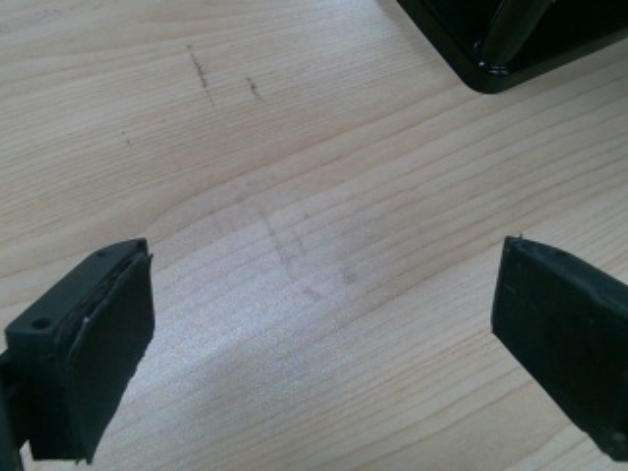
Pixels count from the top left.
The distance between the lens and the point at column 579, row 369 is 3.1 inches.
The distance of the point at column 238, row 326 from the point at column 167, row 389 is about 1.3 inches.
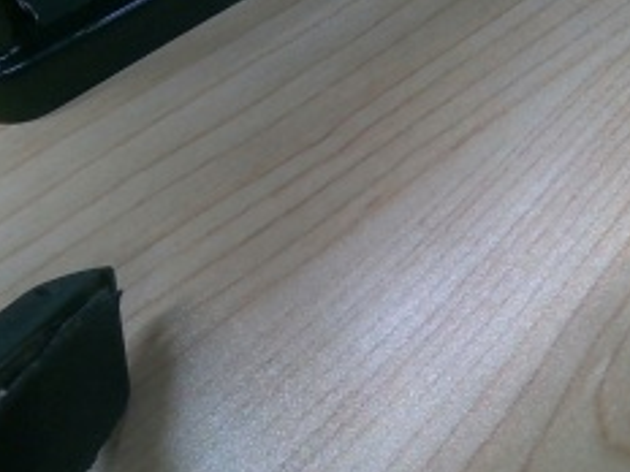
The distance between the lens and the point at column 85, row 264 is 4.3 inches.
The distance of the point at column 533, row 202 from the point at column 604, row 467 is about 1.9 inches.
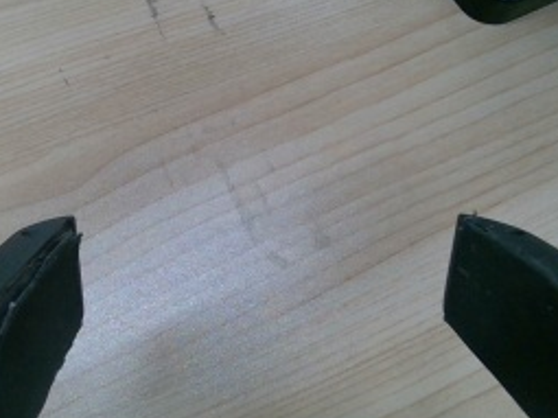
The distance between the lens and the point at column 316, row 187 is 6.7 inches.
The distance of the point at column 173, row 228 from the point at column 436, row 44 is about 4.9 inches.
